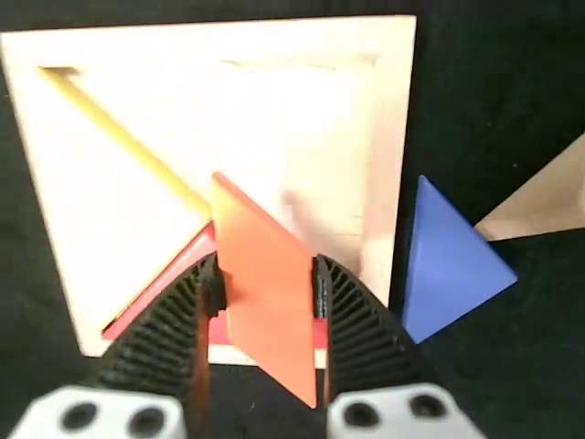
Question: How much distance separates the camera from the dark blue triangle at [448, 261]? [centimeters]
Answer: 13.8

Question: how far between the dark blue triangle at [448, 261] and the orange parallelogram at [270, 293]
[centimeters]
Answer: 6.1

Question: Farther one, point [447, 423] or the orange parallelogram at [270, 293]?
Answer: orange parallelogram at [270, 293]

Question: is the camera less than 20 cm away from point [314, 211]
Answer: yes

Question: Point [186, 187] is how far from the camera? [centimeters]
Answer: 13.9

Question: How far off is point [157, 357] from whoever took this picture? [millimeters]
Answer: 88

